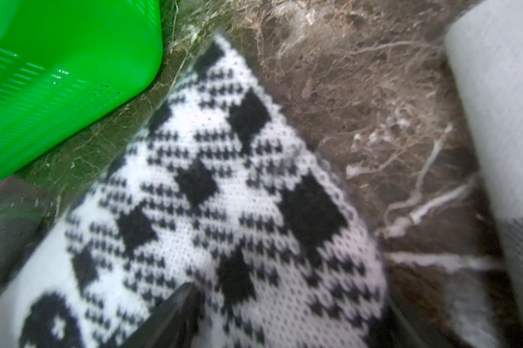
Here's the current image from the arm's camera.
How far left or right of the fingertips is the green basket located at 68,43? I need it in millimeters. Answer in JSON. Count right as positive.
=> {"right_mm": -130}
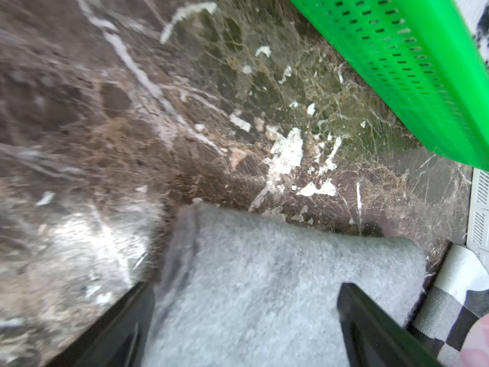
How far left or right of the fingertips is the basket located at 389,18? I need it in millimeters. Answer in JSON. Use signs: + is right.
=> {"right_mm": 73}
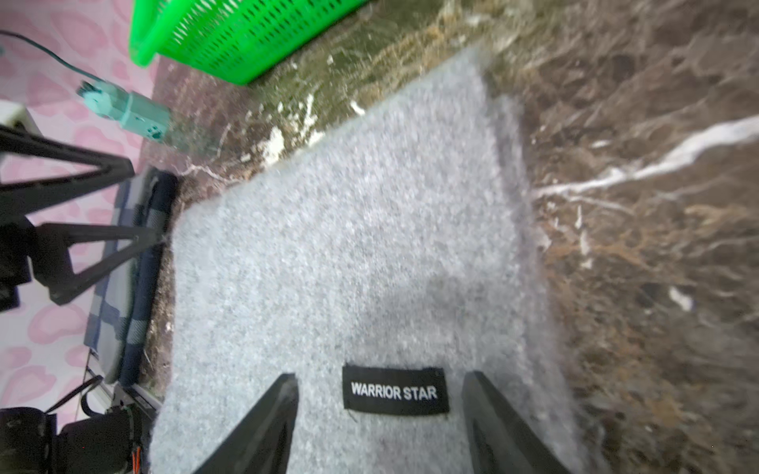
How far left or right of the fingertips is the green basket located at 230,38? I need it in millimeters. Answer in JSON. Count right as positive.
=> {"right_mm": -136}
